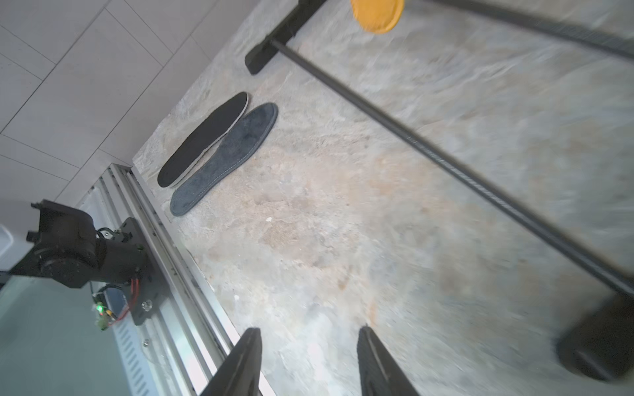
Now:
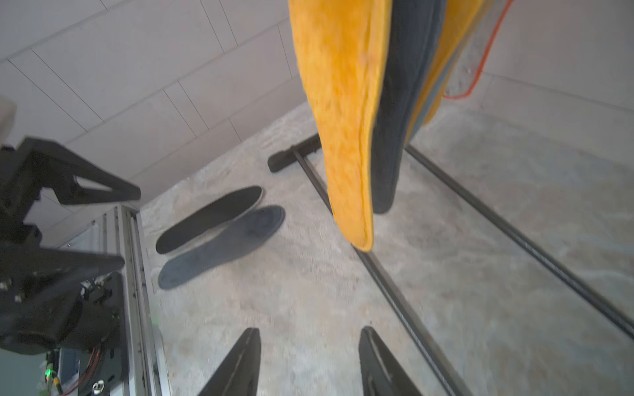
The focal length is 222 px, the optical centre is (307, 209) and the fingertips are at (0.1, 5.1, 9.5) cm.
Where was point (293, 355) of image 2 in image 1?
[318, 223]
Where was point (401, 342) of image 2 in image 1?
[424, 175]
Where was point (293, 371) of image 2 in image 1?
[321, 235]
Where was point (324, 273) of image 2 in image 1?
[331, 144]
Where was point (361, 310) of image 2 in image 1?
[377, 162]
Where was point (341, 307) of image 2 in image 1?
[356, 167]
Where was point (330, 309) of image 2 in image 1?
[345, 173]
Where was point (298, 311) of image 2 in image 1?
[313, 186]
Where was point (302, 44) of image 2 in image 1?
out of view
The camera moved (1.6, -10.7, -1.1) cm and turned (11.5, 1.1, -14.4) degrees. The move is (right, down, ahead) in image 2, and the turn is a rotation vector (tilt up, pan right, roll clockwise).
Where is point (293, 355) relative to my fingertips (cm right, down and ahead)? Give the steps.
Same point in image 1: (318, 223)
Lens distortion: small, but non-square pixels can throw off triangulation
Depth ~ 30.1 cm
Right of the camera ~ -1.9 cm
Down from the camera ~ 18.5 cm
Offset = (right, down, depth) - fingertips = (-1.9, 18.5, 30.1) - (0.1, 5.1, 9.5) = (-2.0, 13.4, 20.6) cm
Is that point where the fingertips would close? no
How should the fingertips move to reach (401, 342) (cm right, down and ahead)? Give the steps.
Same point in image 1: (424, 175)
Lens distortion: small, but non-square pixels can throw off triangulation
Depth ~ 28.0 cm
Right of the camera ~ 11.9 cm
Down from the camera ~ 15.6 cm
Offset = (right, down, depth) - fingertips = (11.9, 15.6, 28.0) - (0.1, 5.1, 9.5) = (11.8, 10.5, 18.5) cm
Is that point where the fingertips would close? no
